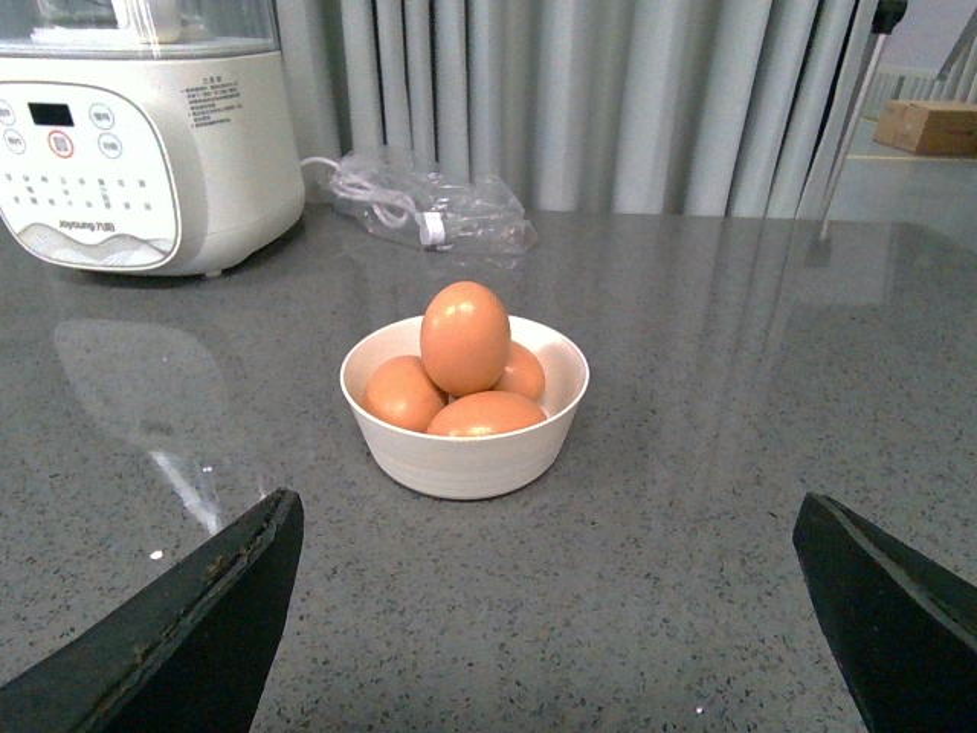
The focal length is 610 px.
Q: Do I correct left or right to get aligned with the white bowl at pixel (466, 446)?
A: Left
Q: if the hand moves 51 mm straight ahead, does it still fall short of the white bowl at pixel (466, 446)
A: Yes
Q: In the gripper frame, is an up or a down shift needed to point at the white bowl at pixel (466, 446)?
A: Down
